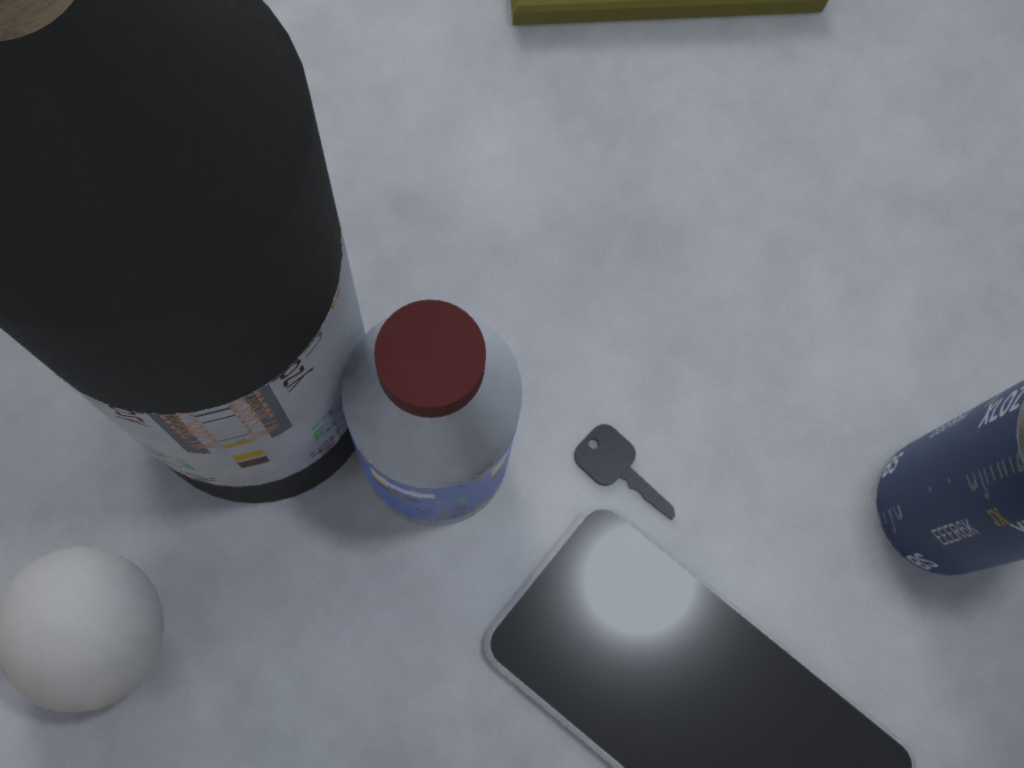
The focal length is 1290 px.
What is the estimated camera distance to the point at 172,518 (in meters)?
0.479

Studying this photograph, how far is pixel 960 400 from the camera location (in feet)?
1.655

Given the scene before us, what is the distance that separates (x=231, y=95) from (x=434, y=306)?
114 millimetres

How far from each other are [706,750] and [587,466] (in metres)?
0.111

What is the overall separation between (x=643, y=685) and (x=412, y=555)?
0.097 m

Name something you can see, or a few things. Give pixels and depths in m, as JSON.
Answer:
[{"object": "key", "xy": [616, 465], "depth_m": 0.489}]

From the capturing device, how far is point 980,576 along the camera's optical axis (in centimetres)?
48.8

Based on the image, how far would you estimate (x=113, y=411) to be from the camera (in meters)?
0.341

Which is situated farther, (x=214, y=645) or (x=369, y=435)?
(x=214, y=645)

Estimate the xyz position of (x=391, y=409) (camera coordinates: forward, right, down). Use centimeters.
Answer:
(36.3, -3.4, 0.7)

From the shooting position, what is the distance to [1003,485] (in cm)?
38.1

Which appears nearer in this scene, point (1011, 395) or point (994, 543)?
point (1011, 395)

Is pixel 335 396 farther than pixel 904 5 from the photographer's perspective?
No

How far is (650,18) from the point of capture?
0.534 m

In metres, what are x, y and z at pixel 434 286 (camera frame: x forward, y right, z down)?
(0.505, -0.030, -0.038)

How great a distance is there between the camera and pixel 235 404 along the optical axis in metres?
0.336

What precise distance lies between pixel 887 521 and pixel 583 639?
12.1 centimetres

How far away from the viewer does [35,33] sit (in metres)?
0.203
